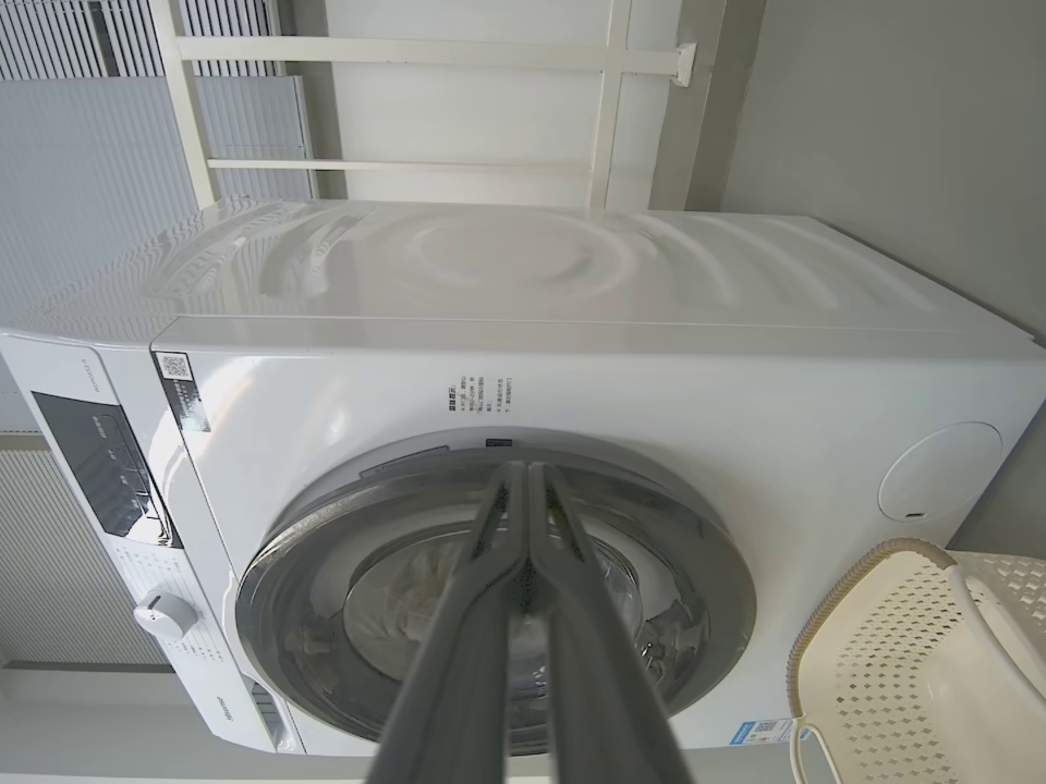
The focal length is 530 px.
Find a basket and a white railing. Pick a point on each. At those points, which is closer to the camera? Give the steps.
Basket: at (970, 662), depth ≈ 49.8 cm
White railing: at (611, 58), depth ≈ 94.7 cm
Depths: 49.8 < 94.7
Closer: basket
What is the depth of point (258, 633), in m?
0.421
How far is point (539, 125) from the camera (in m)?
1.028
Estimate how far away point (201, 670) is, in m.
0.497
